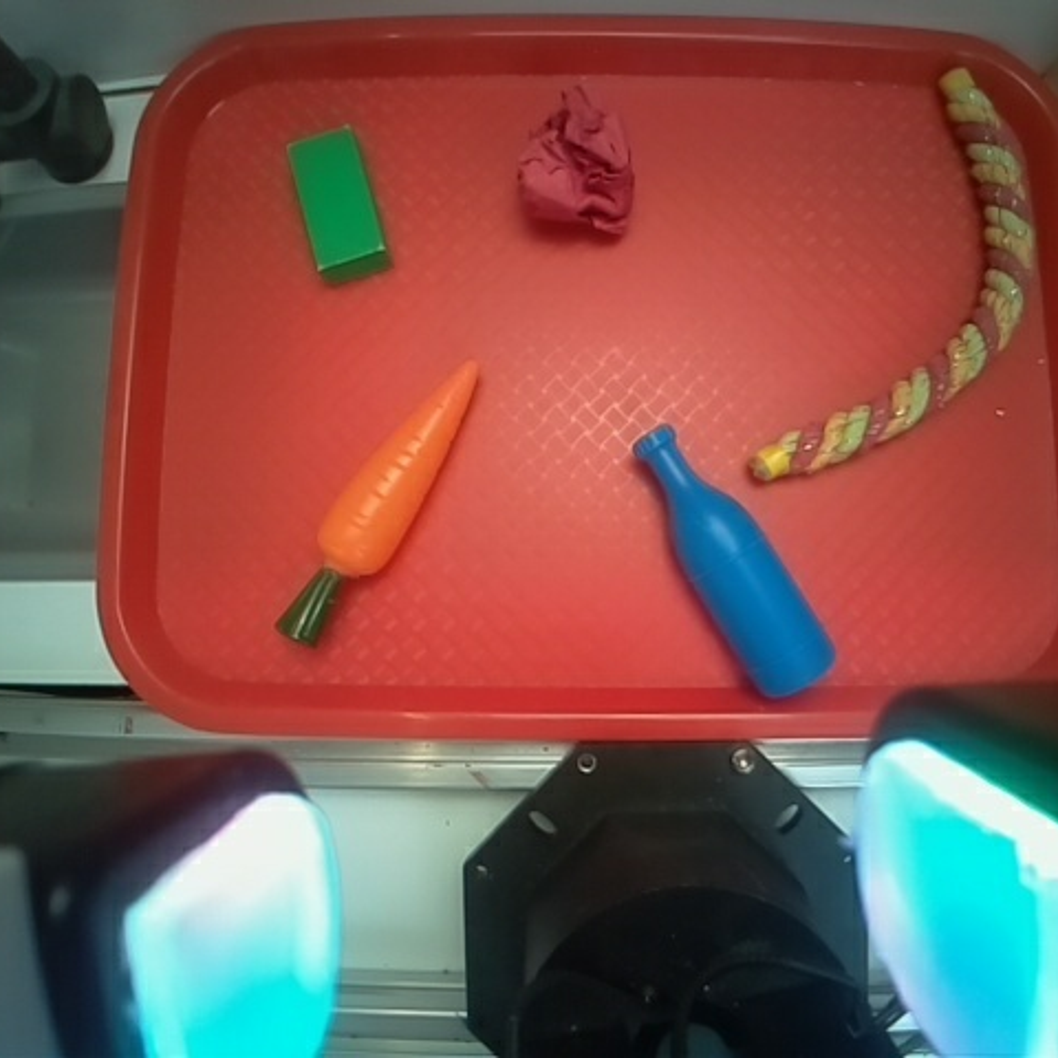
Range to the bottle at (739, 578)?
28.7 cm from the camera.

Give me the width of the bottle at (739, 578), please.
Approximately 3.5 cm.

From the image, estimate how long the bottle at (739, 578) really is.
My estimate is 12.2 cm.

